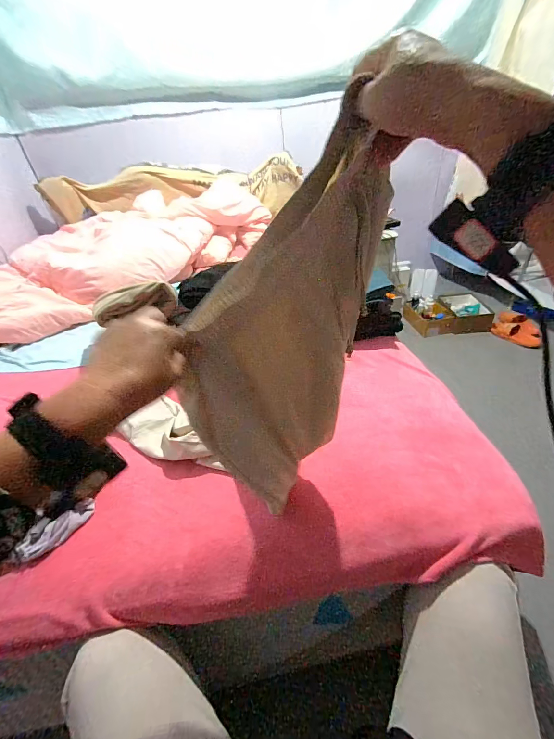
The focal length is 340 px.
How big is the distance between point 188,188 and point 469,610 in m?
2.04

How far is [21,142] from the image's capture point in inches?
69.62

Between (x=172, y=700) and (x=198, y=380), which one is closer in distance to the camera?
(x=198, y=380)

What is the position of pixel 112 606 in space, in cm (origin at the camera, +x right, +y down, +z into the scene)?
(-24.2, 34.8, 49.3)

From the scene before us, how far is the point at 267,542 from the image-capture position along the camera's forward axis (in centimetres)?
53.4

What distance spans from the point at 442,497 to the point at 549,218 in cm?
46.0

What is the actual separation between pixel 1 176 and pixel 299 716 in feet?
7.68

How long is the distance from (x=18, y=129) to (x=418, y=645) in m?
2.61

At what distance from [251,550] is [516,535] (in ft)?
1.32

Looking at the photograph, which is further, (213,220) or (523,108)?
(213,220)

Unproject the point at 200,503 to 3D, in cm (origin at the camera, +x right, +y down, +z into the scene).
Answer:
(-13.8, 24.1, 60.7)

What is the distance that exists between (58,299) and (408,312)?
1.75 m

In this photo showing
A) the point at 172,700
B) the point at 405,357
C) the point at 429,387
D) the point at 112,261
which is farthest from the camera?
the point at 112,261

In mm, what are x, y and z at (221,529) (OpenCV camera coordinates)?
(-92, 267, 558)

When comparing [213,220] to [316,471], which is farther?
[213,220]

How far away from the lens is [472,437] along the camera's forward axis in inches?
25.94

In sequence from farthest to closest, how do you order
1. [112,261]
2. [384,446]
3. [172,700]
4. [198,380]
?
[112,261] > [384,446] > [172,700] > [198,380]

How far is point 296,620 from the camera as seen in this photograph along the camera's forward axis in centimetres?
56.8

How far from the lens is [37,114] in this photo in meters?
1.73

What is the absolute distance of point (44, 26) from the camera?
65.31 inches

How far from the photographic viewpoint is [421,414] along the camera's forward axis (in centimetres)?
71.1

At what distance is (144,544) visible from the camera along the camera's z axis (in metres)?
0.56

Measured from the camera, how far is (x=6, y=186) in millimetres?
1690
